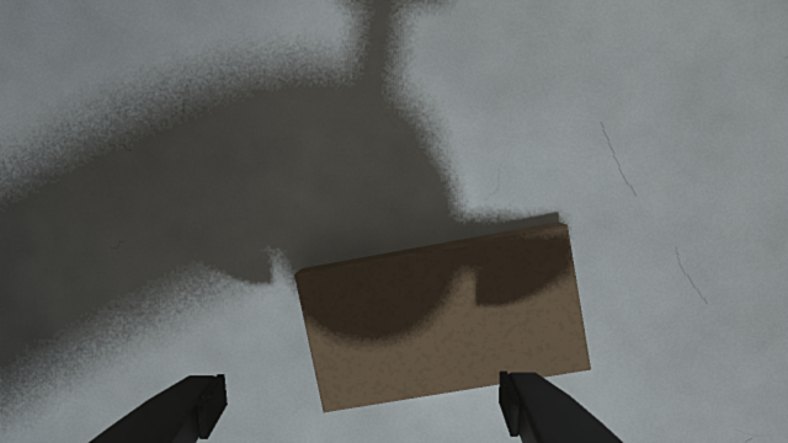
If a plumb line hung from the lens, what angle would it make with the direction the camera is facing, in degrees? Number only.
6
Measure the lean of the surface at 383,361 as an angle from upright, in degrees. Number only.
90
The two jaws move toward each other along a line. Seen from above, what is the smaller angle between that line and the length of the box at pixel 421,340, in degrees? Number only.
10
